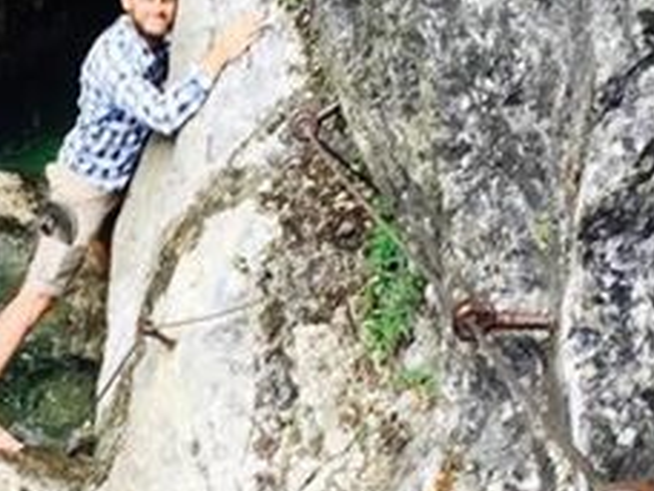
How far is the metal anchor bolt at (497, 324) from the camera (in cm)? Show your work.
Endpoints: (450, 319), (555, 326)
Actual size: about 28.0 cm
Size in the image = sqrt((555 - 450)^2 + (326 - 319)^2) = 105 px
Focal length: about 1990 px
Distance = focal length * actual size / size in the image = 1990 * 28.0 / 105 = 530.7 cm
